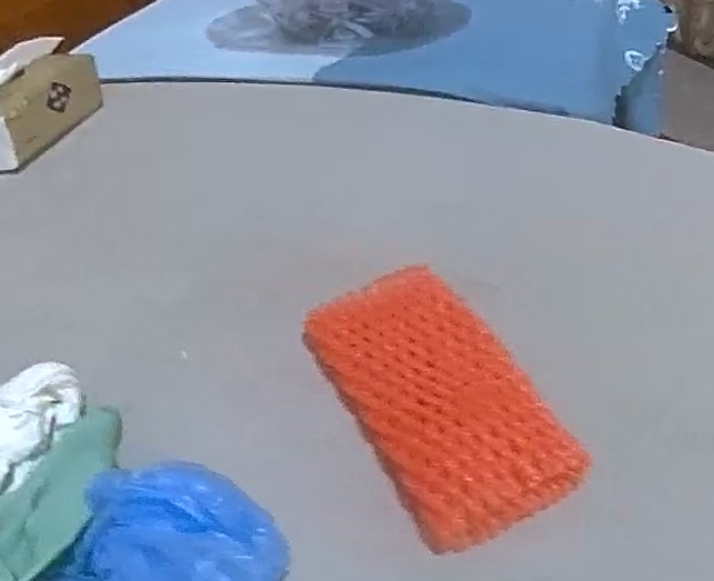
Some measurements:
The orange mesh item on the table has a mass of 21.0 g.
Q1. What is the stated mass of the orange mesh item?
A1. 21.0 g

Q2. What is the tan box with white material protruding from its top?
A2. A tissue box

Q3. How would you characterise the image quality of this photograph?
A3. The image is somewhat soft and lacks fine detail.

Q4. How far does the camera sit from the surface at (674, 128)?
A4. 1554 mm

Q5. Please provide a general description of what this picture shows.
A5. A grey tabletop holds an orange foam mesh sleeve, crumpled white, green and blue plastic items, and a tan box with white tissue, with a light blue surface visible beyond it.

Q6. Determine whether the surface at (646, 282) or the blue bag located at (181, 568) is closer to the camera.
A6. The blue bag located at (181, 568)

